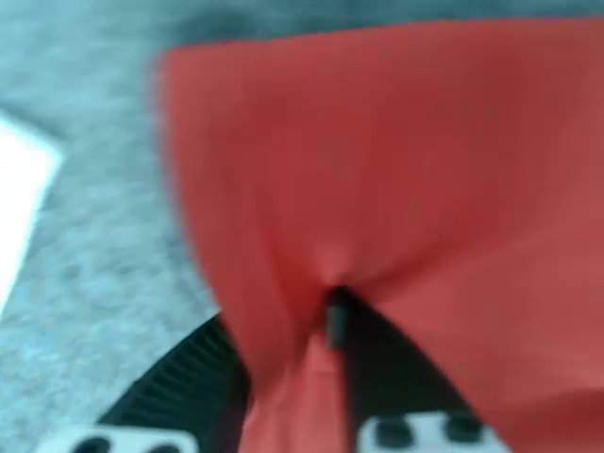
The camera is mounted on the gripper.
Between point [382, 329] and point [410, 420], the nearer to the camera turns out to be point [410, 420].
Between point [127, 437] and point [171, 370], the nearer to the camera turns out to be point [127, 437].
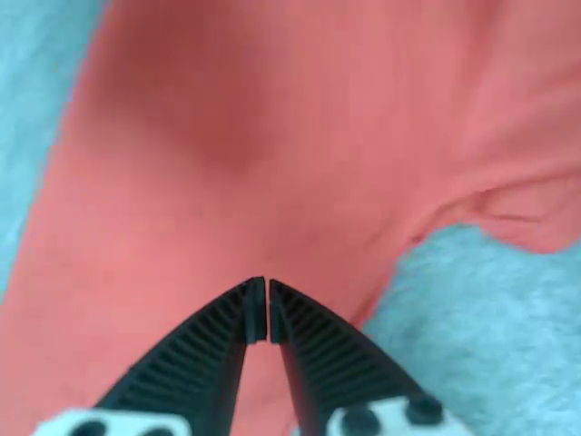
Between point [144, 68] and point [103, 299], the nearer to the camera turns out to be point [144, 68].
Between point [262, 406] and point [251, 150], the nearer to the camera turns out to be point [251, 150].
